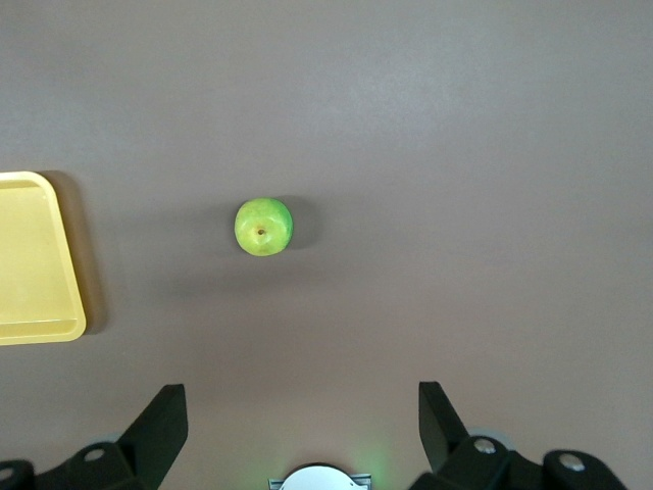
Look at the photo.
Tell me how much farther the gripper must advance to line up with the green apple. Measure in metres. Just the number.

0.37

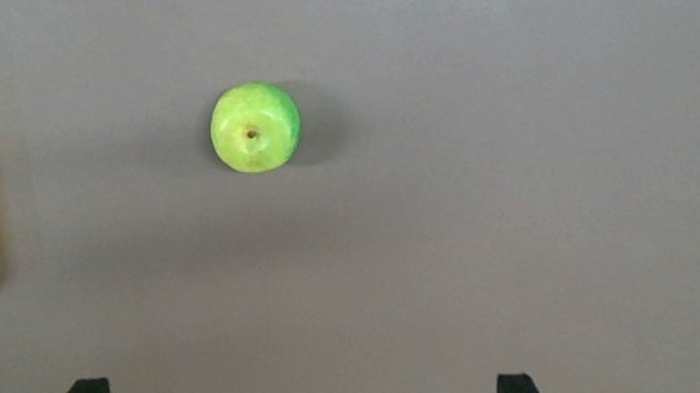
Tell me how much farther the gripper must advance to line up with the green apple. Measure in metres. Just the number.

0.41

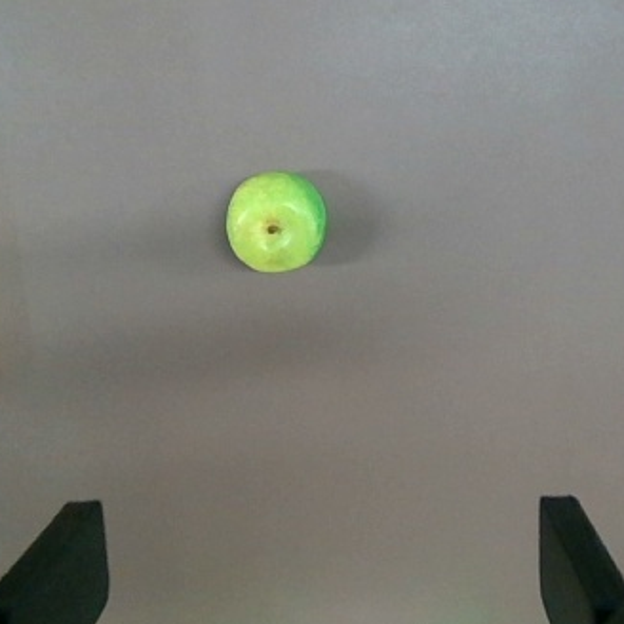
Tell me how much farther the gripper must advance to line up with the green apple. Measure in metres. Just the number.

0.42

